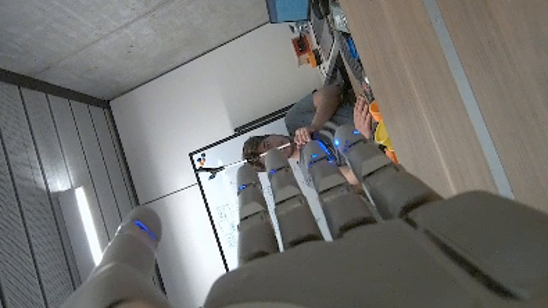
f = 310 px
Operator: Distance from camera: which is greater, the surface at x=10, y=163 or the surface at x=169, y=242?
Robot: The surface at x=169, y=242 is the more distant one.
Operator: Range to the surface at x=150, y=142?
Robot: I'd estimate 2.37 meters.
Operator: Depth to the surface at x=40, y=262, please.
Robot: That's 1.42 meters.
